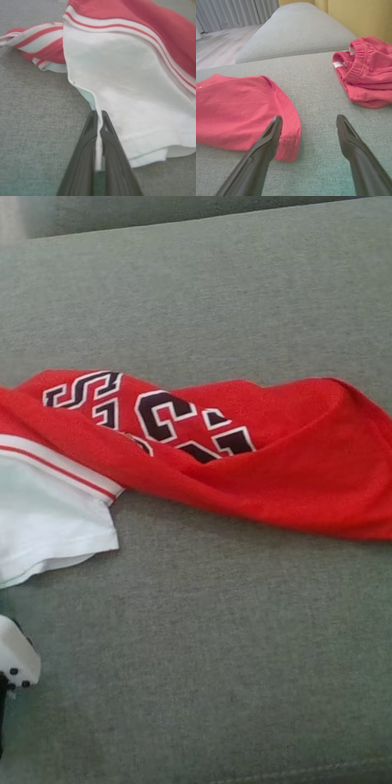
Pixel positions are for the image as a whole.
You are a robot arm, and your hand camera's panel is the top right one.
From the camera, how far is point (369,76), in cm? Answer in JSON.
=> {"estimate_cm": 18.1}
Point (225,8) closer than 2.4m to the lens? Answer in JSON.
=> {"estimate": false}
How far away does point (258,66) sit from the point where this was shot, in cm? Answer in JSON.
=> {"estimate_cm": 34.1}
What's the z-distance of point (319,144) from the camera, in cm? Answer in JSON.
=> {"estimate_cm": 14.7}
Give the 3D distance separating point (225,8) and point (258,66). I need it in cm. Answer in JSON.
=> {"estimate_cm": 380.4}
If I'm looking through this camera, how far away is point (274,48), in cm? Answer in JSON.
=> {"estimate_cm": 56.3}
